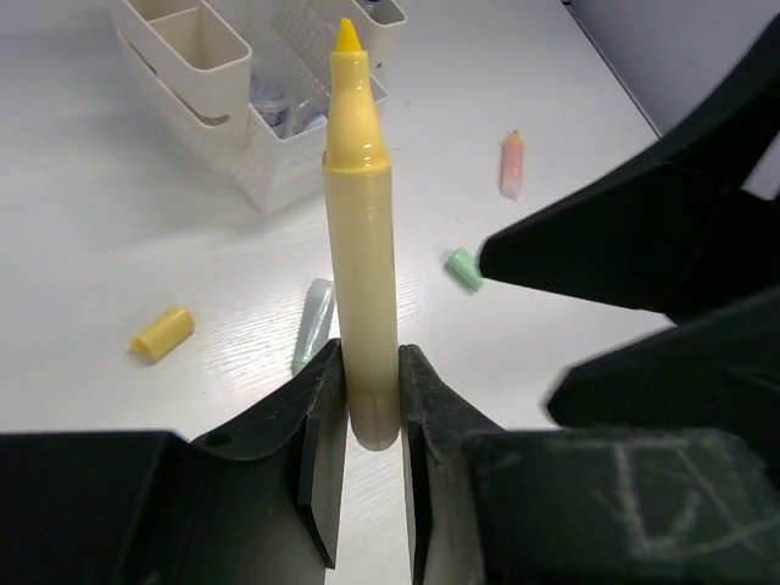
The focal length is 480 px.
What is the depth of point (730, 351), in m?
0.09
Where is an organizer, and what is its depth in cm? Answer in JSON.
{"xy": [193, 51], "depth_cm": 34.2}
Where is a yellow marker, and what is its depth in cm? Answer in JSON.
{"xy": [356, 159], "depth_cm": 9.0}
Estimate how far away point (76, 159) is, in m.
0.39
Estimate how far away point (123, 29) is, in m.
0.34
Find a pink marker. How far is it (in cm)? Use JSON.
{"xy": [513, 146], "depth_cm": 58.4}
